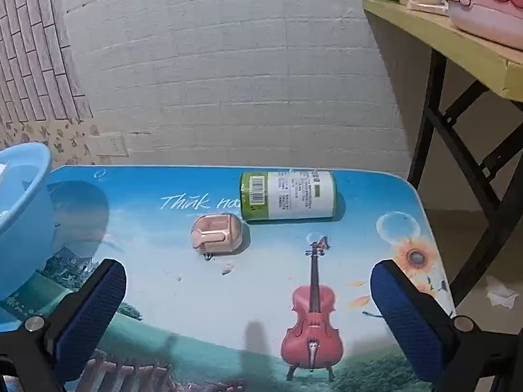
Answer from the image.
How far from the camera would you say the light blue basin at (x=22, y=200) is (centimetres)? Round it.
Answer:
20 cm.
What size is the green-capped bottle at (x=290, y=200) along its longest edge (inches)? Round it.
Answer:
It comes to about 4 in.
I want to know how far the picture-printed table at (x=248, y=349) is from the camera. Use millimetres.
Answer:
The picture-printed table at (x=248, y=349) sits about 188 mm away.
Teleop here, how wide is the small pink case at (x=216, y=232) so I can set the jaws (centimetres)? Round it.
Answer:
5 cm wide.
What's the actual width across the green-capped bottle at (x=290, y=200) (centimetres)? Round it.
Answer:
5 cm wide.
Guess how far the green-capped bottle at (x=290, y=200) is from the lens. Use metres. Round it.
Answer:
About 0.27 m from the camera.
